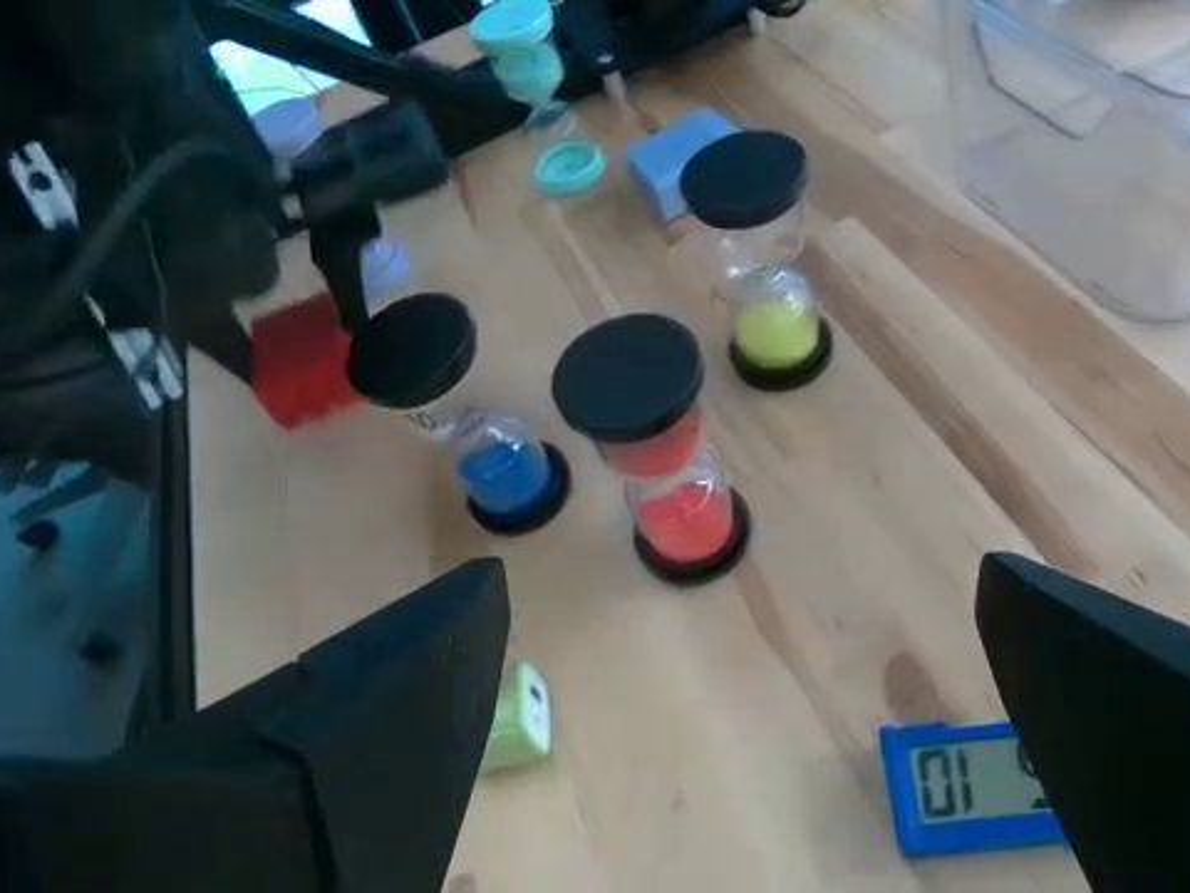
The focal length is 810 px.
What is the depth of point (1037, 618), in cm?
9.2
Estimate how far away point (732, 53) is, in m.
0.526
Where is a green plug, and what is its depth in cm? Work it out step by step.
Position in the image: (521, 715)
Edges: (512, 770), (538, 672)
Size in pixels = √((538 − 512)² + (770 − 672)²) = 101 px
Actual size ≈ 3.3 cm
Distance from the camera = focal length × actual size / size in pixels = 810 × 3.3 / 101 = 26.5 cm
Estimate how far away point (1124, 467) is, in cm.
29.2
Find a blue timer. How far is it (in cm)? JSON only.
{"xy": [963, 782], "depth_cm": 23.3}
